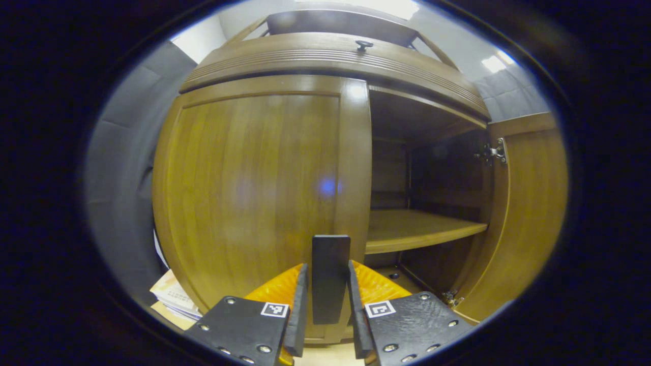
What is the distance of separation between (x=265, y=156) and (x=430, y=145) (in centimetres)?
48.1

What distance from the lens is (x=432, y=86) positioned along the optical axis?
0.166 meters

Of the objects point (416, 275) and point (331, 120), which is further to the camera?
point (416, 275)

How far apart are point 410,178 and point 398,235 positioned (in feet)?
1.341

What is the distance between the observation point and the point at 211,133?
149mm

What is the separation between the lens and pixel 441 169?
365mm

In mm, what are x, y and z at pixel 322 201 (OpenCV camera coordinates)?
(-2, 18, 162)

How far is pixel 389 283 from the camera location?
8.5 cm

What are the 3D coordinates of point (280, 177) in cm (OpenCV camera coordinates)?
(-4.5, -1.0, 15.8)

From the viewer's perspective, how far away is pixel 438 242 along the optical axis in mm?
182

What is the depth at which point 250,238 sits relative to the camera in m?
0.157

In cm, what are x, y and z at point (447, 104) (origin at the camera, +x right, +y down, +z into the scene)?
(20.5, -15.4, 18.0)

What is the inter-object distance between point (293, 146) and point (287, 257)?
0.446 feet

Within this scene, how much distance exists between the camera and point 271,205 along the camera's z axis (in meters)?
0.158

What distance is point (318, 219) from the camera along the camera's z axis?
162mm

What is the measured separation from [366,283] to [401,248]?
0.371 ft

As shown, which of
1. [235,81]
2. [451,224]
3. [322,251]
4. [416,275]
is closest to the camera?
[322,251]

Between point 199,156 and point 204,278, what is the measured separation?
19.8 centimetres

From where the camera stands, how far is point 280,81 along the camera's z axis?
15.5cm

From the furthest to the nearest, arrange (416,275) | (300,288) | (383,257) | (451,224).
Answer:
(383,257) → (416,275) → (451,224) → (300,288)

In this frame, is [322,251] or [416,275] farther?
[416,275]

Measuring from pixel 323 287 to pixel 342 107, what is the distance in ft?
0.685

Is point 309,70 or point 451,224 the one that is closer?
point 309,70
